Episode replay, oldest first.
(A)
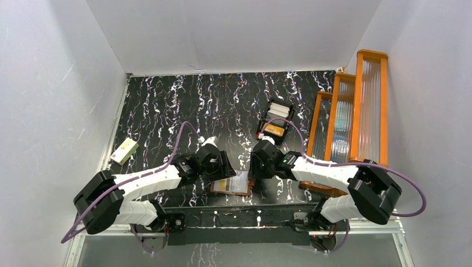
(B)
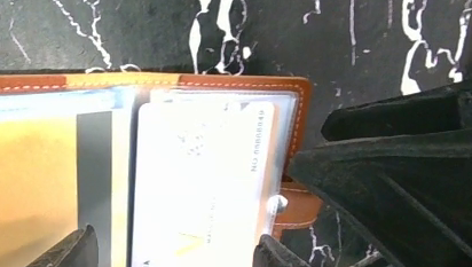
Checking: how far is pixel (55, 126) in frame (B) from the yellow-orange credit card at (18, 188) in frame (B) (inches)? 0.9 in.
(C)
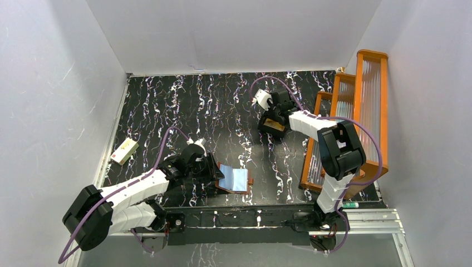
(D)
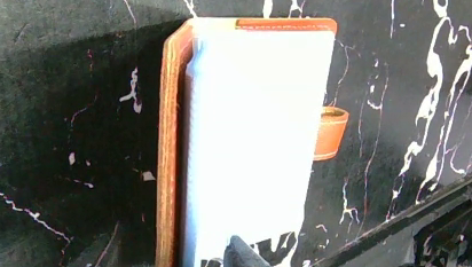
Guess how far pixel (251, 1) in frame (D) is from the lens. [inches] 7.8 in.
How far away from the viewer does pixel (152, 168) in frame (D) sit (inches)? 7.4 in.
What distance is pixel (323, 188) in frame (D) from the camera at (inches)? 11.0 in.
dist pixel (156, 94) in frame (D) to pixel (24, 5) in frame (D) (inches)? 2.2 in.
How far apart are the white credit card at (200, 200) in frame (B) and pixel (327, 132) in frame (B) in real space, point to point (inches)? 2.7 in.
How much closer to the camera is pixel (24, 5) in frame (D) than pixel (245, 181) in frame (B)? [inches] 2.7 in.
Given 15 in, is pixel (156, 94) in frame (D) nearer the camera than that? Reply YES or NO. YES.
